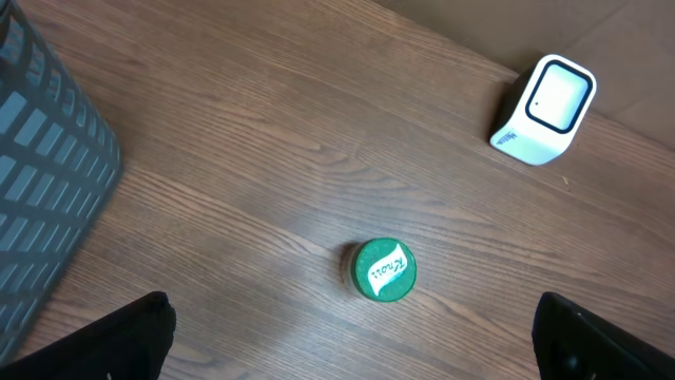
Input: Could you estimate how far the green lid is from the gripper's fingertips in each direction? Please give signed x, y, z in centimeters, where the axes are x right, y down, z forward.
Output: (4.6, 4.0, 25.3)
